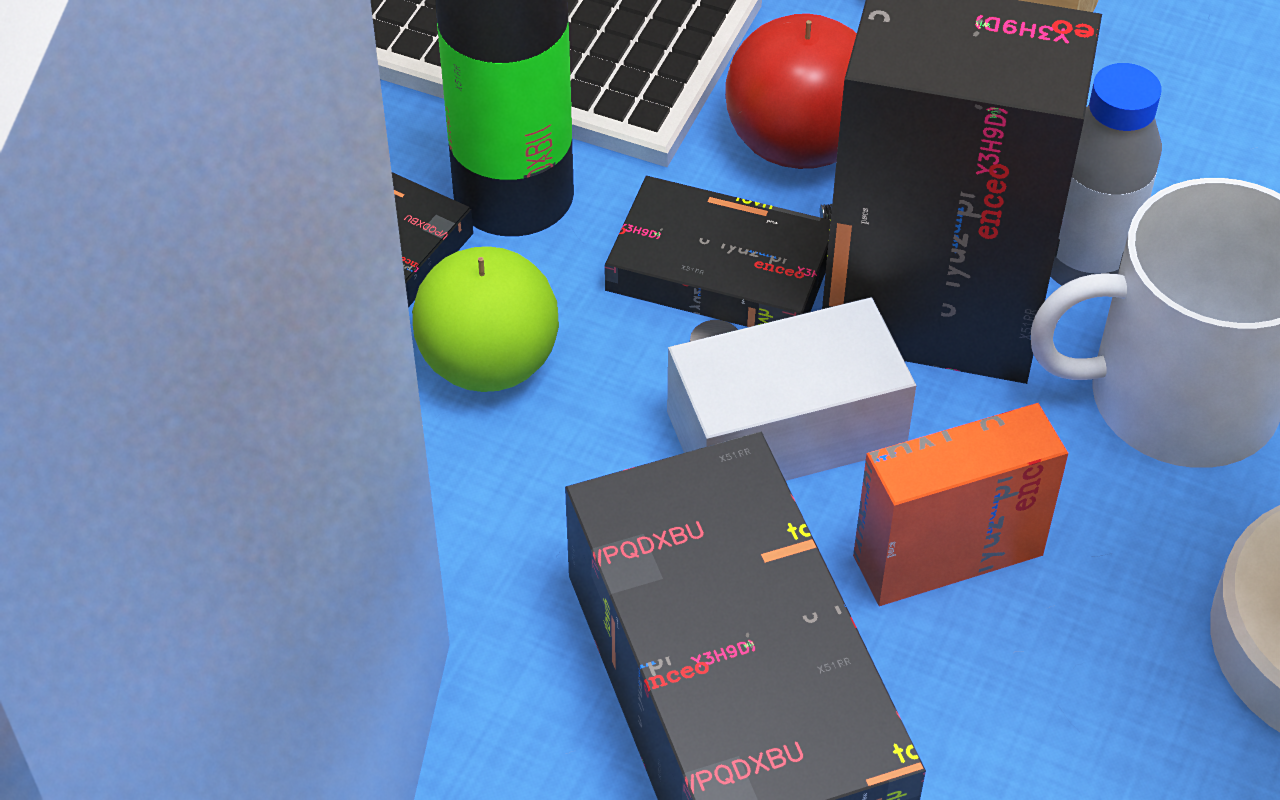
The surface at <782, 244> is further than the box near <958, 503> by how much?
Answer:
About 14.6 centimetres.
What depth would a depth sensor at the camera report for the surface at <793, 97>?
Answer:
About 107.8 centimetres.
depth from camera for the mug near <1173, 352>
Answer:
About 96.3 centimetres.
What's the depth of the surface at <825, 322> in this frame?
Answer:
About 100.5 centimetres.
Find the depth of the surface at <945, 439>.
Answer:
About 93.0 centimetres.
